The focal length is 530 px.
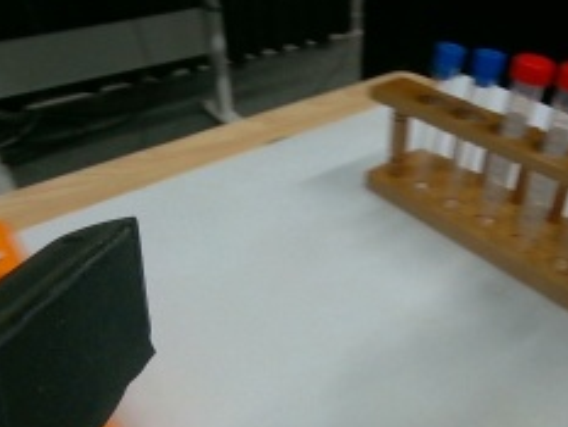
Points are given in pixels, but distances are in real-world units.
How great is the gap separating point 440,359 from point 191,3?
6.859ft

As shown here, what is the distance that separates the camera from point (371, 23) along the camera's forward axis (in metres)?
1.52

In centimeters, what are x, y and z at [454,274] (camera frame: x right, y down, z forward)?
(11.1, 4.0, 33.4)

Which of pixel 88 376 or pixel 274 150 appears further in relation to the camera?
pixel 274 150

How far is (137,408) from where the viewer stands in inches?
10.64

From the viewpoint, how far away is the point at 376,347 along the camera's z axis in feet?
0.95

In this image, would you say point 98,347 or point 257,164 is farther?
point 257,164

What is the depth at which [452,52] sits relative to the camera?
12.87 inches

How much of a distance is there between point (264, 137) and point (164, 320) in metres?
0.27

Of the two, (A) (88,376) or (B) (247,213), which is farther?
(B) (247,213)

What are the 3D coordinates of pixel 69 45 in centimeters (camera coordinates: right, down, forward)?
(-60.9, -48.4, 161.3)

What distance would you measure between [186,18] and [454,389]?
5.587 ft

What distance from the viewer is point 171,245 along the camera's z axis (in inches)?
14.81

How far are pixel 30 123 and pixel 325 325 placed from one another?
1900 millimetres

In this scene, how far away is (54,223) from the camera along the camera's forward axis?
15.96 inches

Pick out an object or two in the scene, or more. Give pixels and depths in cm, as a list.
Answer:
- wooden rack (552, 262): 31.4 cm

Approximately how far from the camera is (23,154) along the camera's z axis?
1792 mm

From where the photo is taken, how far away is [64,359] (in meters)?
0.07
